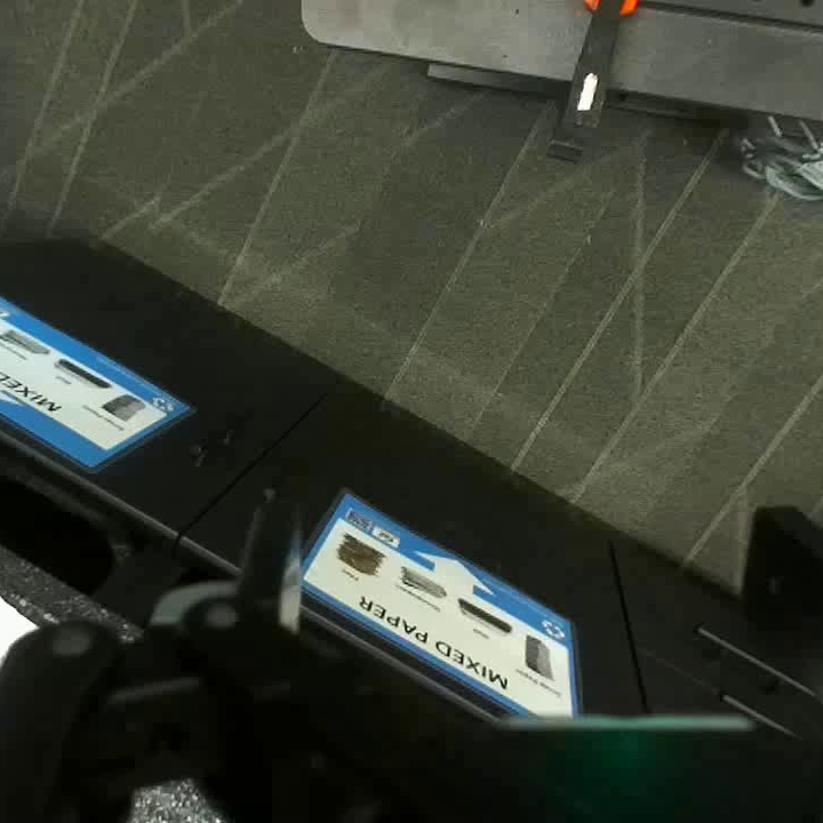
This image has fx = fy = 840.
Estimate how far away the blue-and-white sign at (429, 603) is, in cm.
77.8
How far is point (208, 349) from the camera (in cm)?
113.1
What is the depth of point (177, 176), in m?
1.33
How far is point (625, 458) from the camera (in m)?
1.31
